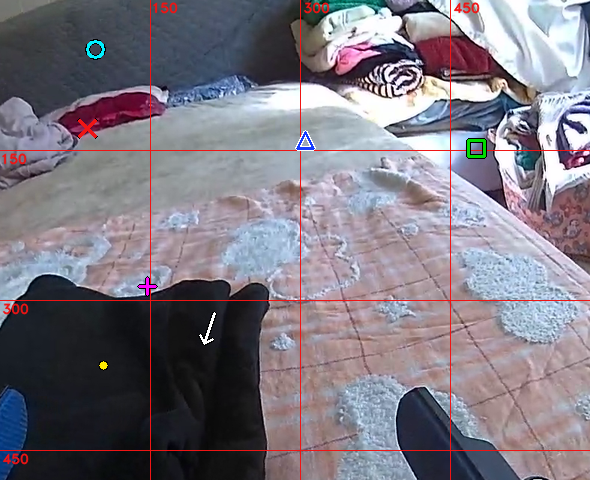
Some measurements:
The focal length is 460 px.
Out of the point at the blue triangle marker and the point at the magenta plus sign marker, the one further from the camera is the point at the blue triangle marker.
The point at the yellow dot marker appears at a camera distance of 26.8 cm.
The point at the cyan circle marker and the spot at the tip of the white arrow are 195.1 cm apart.
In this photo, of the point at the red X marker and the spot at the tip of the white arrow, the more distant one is the point at the red X marker.
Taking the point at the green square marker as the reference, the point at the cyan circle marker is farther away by 33.4 cm.
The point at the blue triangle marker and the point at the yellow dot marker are 68.8 cm apart.
